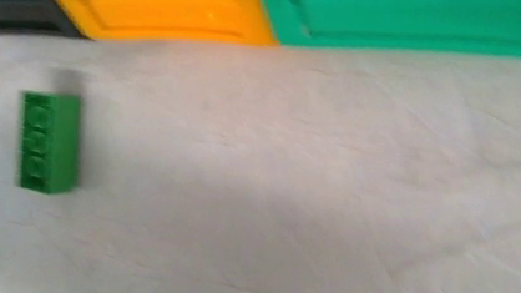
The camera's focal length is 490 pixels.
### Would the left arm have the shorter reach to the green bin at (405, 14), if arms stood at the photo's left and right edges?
no

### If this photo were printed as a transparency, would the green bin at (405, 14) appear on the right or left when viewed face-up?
right

